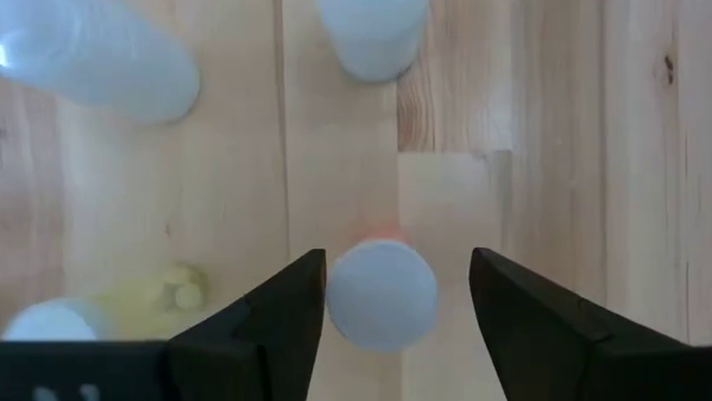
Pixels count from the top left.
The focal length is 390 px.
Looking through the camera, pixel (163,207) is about 16.1 cm away.
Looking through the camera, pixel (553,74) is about 14.8 cm away.
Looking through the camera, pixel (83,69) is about 10.4 cm away.
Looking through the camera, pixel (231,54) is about 15.8 cm away.
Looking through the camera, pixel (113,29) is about 10.7 cm away.
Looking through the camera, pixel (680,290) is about 14.6 cm away.
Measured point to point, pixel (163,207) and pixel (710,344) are 22.4 cm apart.
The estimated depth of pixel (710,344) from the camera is 14.5 cm.
